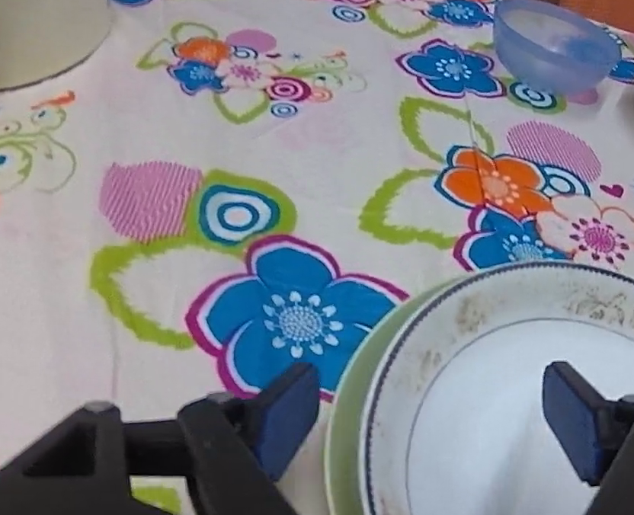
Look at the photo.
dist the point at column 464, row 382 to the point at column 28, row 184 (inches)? 9.0 inches.
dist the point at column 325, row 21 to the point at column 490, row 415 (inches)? 12.9 inches.
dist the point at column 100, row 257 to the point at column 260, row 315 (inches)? 3.1 inches.
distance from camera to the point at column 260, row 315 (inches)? 9.1 inches.
